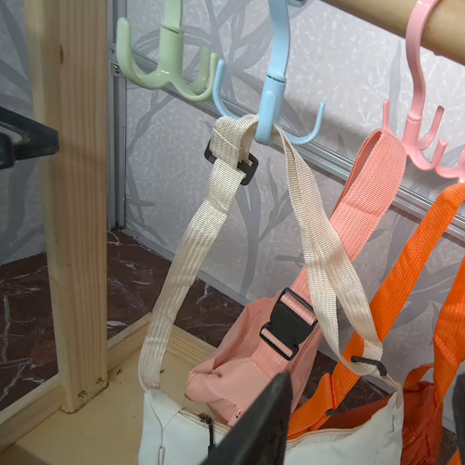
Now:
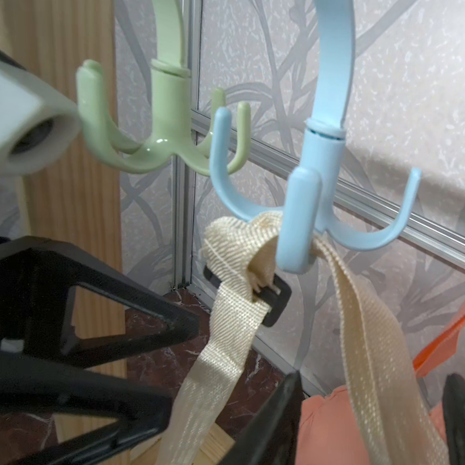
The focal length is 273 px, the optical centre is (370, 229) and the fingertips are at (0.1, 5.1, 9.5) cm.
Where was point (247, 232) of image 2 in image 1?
[241, 121]
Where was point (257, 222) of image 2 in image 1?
[245, 117]
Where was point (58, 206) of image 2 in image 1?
[66, 118]
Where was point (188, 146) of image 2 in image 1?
[179, 78]
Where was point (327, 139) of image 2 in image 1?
[277, 81]
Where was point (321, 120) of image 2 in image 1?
[273, 71]
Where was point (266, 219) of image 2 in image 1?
[249, 116]
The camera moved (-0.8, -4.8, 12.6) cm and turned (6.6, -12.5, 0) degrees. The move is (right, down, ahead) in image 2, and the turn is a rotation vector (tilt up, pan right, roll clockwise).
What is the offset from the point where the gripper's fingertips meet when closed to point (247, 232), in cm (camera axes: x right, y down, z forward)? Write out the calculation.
Match in image 1: (241, 121)
Lens distortion: small, but non-square pixels can throw off triangulation
Depth ≈ 10.0 cm
Right of the camera = (x − centre x) × depth ÷ focal length = (247 − 370) × 10.0 ÷ 273 = -4.5 cm
Down from the camera = (y − centre y) × depth ÷ focal length = (232 − 229) × 10.0 ÷ 273 = 0.1 cm
Offset = (right, down, depth) − fingertips = (-4.5, 0.1, 10.0) − (0.1, 5.1, 9.5) = (-4.6, -5.0, 0.5) cm
Would closing now pinch that exact spot? no
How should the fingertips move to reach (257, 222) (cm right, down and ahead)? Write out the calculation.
Match in image 1: (245, 117)
Lens distortion: small, but non-square pixels can throw off triangulation
Depth ≈ 10.1 cm
Right of the camera = (x − centre x) × depth ÷ focal length = (257 − 370) × 10.1 ÷ 273 = -4.2 cm
Down from the camera = (y − centre y) × depth ÷ focal length = (222 − 229) × 10.1 ÷ 273 = -0.3 cm
Offset = (right, down, depth) − fingertips = (-4.2, -0.3, 10.1) − (0.1, 5.1, 9.5) = (-4.3, -5.4, 0.6) cm
Would closing now pinch that exact spot? no
